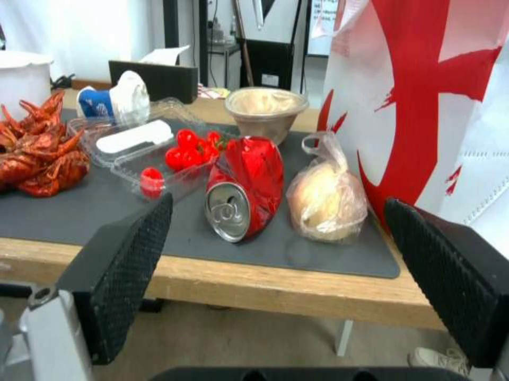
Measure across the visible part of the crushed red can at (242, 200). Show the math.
Physical span ≈ 11.7 cm
Edges: (237, 241), (251, 137)
Span in pixels = √((251 - 237)² + (241 - 137)²) = 105 px
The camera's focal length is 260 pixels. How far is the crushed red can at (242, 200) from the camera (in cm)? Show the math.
Depth = focal length × physical span / span in pixels = 260 × 11.7 / 105 = 29.0 cm
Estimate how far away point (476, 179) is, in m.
0.234
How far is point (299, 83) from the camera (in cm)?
266.8
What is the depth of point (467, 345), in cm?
7.6
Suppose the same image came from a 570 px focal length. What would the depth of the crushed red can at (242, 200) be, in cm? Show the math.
Depth = focal length × physical span / span in pixels = 570 × 11.7 / 105 = 63.5 cm
